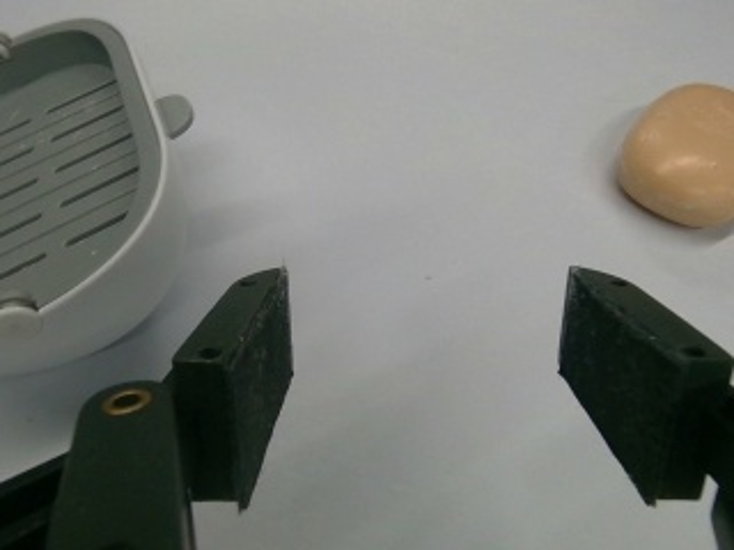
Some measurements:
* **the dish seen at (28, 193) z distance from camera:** 14.9 cm
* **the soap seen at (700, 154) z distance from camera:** 19.9 cm
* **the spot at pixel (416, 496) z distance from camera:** 13.6 cm
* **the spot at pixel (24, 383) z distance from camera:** 15.1 cm
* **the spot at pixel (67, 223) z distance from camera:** 13.7 cm
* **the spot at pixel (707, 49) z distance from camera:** 30.3 cm
